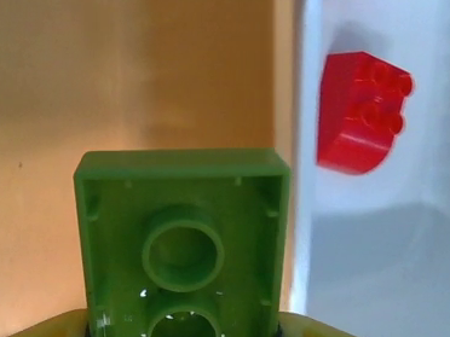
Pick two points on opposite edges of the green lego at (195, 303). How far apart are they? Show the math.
True size ≈ 3.0 cm
Endpoints: (88, 303), (277, 303)
Size in pixels = 277 - 88 = 189 px
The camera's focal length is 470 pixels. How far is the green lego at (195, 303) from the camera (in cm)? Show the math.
Distance = focal length · true size / size in pixels = 470 · 3.0 / 189 = 7.5 cm
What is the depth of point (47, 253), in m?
0.154
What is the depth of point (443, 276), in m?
0.223
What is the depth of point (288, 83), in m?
0.114
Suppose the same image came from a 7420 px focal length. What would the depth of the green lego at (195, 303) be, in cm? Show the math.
Distance = focal length · true size / size in pixels = 7420 · 3.0 / 189 = 117.8 cm
